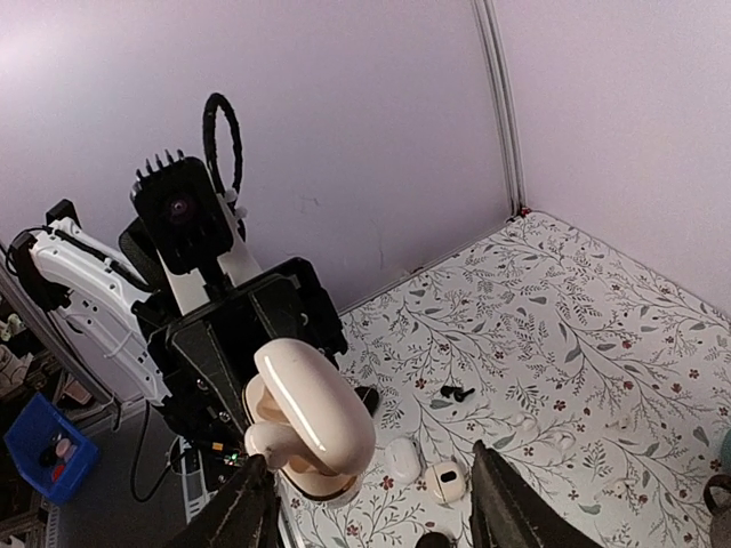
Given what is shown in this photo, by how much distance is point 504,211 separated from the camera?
89.2 cm

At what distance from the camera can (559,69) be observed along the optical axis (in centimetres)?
57.3

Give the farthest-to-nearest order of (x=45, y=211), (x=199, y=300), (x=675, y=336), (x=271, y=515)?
(x=45, y=211), (x=675, y=336), (x=199, y=300), (x=271, y=515)

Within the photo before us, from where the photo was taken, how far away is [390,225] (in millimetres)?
788

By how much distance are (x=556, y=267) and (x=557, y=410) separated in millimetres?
301

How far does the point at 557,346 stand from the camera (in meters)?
0.533

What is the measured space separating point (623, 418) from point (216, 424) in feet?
1.552

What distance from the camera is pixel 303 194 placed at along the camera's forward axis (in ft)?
2.261

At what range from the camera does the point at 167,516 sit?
18.54 inches

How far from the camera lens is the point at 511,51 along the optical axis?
0.653m

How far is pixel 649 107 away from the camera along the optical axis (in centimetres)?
44.5

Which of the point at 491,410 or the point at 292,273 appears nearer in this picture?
the point at 292,273

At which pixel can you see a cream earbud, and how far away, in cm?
[265, 438], 9.9 cm

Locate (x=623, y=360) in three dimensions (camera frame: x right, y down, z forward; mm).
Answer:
(370, 128, 470)

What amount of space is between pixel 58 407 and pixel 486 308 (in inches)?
41.33

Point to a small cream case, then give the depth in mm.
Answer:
(446, 481), 421 mm

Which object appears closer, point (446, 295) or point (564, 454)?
point (564, 454)

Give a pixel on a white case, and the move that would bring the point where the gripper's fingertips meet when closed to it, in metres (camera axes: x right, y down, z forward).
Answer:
[402, 458], offset (0.044, 0.182, 0.357)

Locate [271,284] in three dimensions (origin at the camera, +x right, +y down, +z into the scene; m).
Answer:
(-0.047, 0.006, 0.187)

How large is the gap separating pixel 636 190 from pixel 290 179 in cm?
60.6
